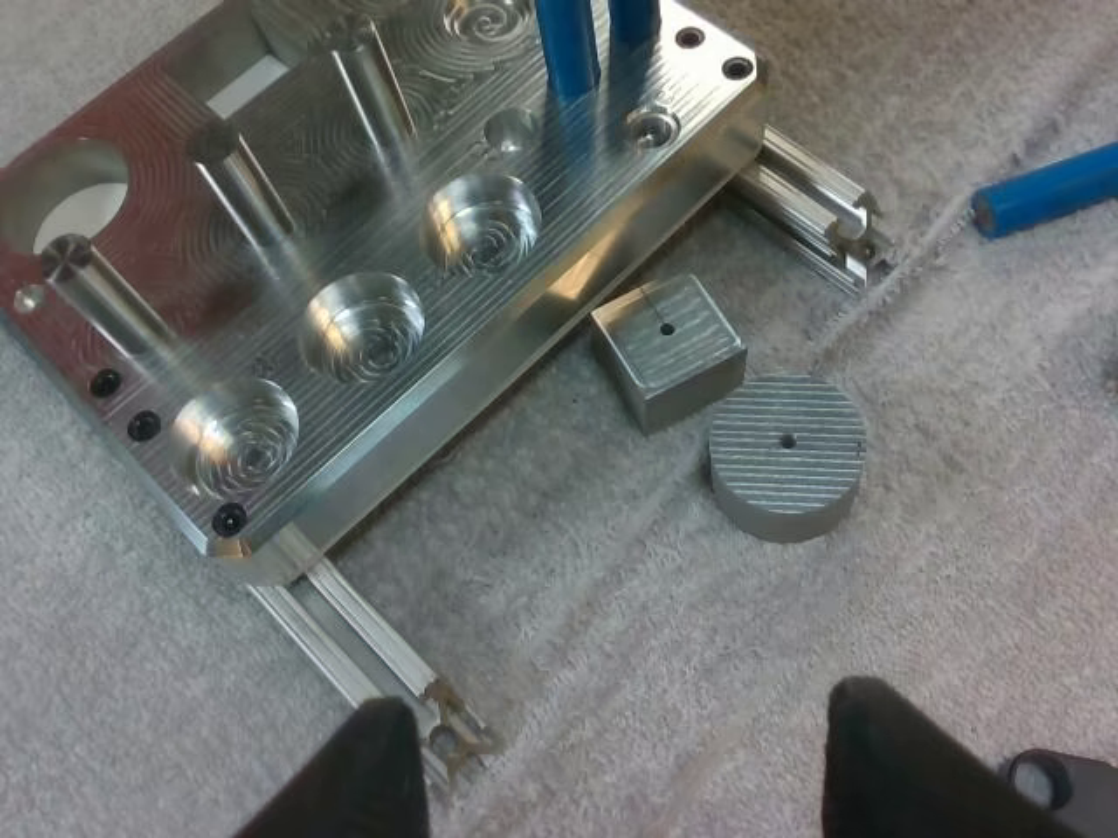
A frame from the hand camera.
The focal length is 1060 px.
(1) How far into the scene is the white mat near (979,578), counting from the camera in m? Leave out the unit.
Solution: 0.341
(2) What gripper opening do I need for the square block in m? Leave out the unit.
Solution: 0.044
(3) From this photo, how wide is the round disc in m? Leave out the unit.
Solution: 0.049
